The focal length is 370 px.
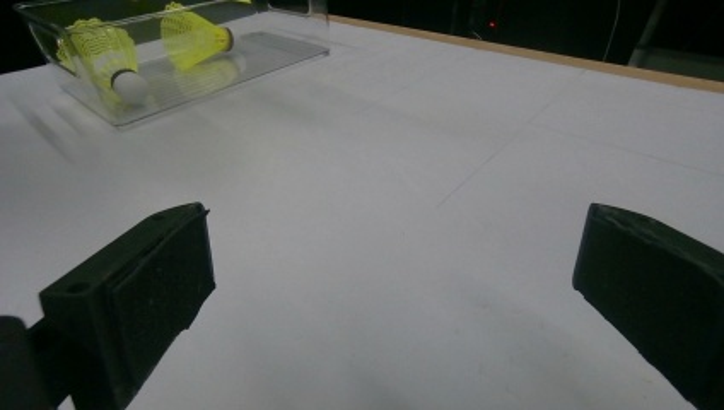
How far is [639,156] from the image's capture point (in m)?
0.25

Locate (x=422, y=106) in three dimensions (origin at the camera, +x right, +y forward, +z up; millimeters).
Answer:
(53, 319, 84)

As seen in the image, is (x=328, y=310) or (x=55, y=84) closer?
(x=328, y=310)

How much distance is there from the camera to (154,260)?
6.6 cm

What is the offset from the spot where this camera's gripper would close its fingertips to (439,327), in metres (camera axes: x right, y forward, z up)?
(0.024, 0.043, -0.045)

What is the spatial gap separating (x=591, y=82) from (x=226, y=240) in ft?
1.15

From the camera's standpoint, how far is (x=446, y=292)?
169 mm

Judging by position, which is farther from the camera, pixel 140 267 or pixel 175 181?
pixel 175 181

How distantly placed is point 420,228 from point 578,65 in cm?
31.3

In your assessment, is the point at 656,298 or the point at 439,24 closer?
the point at 656,298

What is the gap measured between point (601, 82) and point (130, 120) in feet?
1.39

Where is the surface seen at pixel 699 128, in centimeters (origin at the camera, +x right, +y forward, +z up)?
(25.2, 27.5, 5.7)

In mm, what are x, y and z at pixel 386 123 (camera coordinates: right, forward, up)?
(20, 298, 65)

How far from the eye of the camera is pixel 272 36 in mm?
381

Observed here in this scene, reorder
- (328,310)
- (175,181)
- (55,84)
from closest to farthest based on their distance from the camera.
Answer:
1. (328,310)
2. (175,181)
3. (55,84)

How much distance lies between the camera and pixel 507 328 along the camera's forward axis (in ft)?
0.50

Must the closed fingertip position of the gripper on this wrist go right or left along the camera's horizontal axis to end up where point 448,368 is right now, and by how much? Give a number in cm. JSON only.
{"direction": "right", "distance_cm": 2.4}

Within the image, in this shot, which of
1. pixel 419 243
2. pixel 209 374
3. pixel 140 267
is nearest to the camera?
pixel 140 267

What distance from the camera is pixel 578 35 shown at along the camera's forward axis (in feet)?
4.38

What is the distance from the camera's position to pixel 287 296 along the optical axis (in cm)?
17.0

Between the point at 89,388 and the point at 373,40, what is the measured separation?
1.608 feet

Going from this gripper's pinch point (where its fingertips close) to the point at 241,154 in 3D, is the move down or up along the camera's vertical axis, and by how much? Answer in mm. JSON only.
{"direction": "up", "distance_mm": 43}

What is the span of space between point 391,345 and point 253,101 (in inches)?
10.48

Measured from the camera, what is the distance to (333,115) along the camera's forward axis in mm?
311

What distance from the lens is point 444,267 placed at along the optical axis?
180 mm

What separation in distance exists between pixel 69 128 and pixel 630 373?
1.320 feet

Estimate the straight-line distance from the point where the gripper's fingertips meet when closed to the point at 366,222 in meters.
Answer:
0.10
